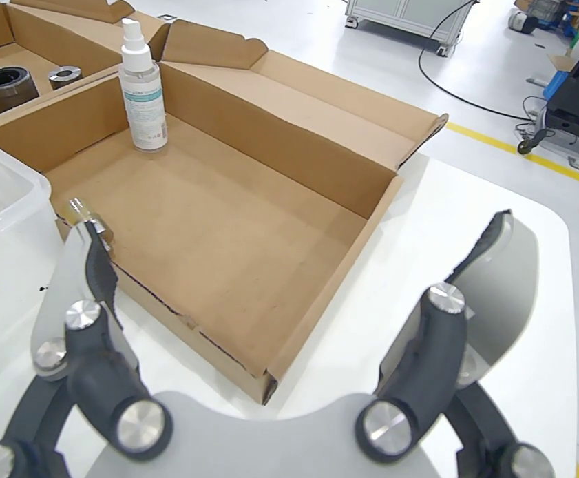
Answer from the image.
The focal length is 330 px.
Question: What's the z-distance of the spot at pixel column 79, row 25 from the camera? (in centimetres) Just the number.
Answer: 44.9

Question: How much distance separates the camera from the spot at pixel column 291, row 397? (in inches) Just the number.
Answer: 9.7

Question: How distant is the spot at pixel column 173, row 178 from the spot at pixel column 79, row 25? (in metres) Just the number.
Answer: 0.336

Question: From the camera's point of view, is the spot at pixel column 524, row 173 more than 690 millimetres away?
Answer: yes

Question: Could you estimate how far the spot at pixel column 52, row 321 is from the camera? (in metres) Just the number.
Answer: 0.085

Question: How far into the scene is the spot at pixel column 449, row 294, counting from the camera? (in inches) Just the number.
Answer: 3.4

